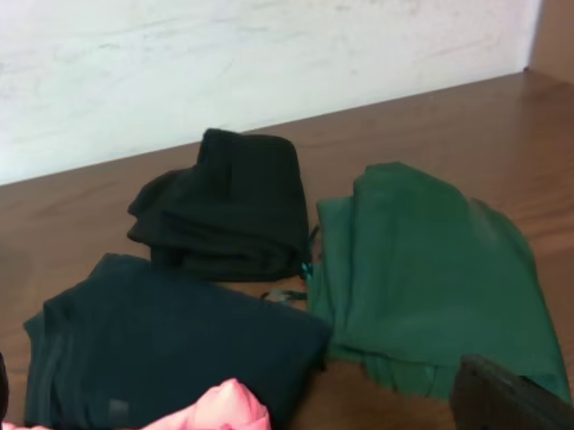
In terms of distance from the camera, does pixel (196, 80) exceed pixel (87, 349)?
Yes.
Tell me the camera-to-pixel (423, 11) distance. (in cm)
Estimated at 62.2 centimetres.
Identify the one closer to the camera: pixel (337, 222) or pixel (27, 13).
Pixel (337, 222), it seems.
